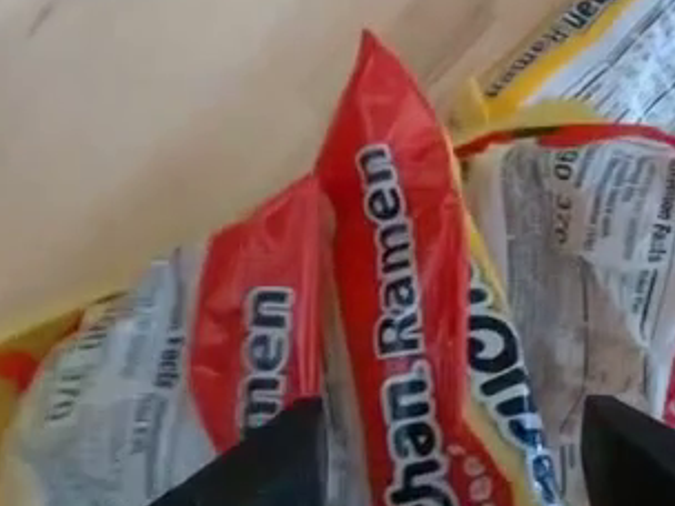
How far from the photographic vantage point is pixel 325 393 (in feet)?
0.386

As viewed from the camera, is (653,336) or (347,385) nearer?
(347,385)

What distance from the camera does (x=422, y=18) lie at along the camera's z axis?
9.46 inches

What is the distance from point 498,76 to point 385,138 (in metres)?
0.128

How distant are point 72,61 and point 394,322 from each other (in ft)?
0.421

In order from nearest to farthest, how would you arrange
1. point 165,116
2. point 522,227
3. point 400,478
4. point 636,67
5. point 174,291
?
point 400,478
point 174,291
point 522,227
point 165,116
point 636,67

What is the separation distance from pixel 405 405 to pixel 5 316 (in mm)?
129

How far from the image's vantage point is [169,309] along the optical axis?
13.4 cm

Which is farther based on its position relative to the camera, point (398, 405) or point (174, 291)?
point (174, 291)

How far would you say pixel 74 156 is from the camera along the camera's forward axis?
20.1cm

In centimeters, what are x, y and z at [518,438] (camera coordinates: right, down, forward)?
(2.9, 2.9, 10.9)

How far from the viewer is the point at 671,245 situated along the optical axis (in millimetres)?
152

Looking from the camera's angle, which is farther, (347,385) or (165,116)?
(165,116)

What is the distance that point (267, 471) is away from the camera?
3.06 inches

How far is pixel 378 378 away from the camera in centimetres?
11.7

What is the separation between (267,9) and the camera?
0.219 m

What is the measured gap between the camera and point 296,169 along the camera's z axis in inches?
8.93

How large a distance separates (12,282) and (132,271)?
31mm

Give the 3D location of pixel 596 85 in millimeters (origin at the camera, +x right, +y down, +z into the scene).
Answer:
(85, -55, 233)

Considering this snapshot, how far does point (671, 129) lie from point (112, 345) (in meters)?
0.201

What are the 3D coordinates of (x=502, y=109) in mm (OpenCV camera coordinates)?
(52, -44, 224)

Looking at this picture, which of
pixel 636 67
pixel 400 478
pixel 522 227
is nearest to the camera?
pixel 400 478

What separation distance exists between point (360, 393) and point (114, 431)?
0.045 meters
